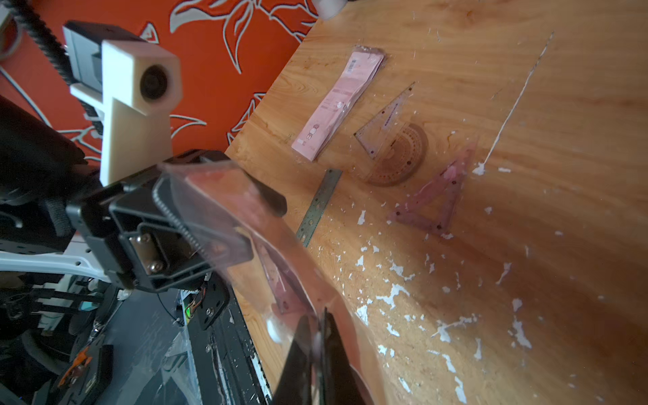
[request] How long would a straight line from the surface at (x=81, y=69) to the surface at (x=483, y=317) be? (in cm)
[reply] 33
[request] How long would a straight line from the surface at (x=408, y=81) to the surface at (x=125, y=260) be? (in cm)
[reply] 40
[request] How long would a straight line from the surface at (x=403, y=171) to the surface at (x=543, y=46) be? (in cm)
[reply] 20
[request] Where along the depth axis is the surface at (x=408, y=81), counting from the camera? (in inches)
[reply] 14
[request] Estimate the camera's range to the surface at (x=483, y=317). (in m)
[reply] 0.20
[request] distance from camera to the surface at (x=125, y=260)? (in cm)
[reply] 14
